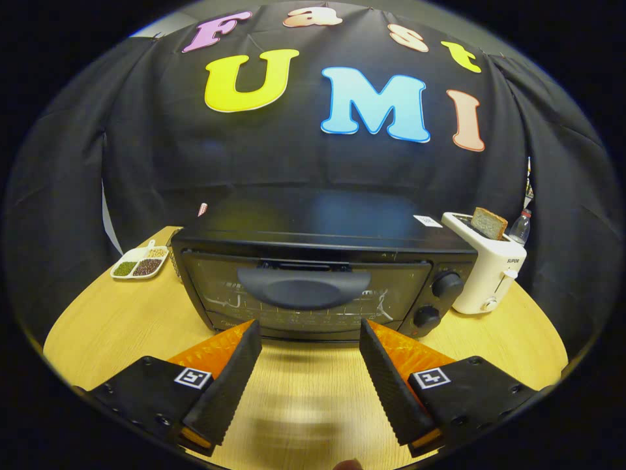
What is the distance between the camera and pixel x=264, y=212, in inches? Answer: Looking through the camera, pixel x=264, y=212 is about 9.0 in away.
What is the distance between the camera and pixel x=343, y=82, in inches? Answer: Looking through the camera, pixel x=343, y=82 is about 20.0 in away.
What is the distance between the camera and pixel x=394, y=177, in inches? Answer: Looking through the camera, pixel x=394, y=177 is about 26.0 in away.
